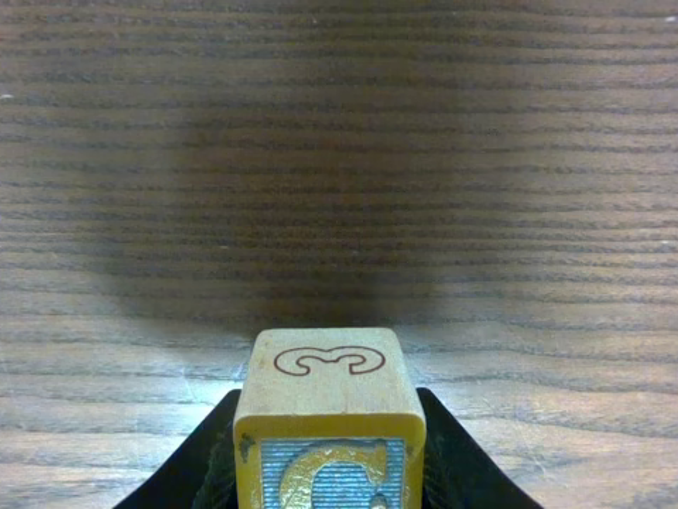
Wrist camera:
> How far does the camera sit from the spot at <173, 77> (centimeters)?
Around 10.0 cm
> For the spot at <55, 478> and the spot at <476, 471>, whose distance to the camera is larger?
The spot at <55, 478>
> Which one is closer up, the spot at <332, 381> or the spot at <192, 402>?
The spot at <332, 381>
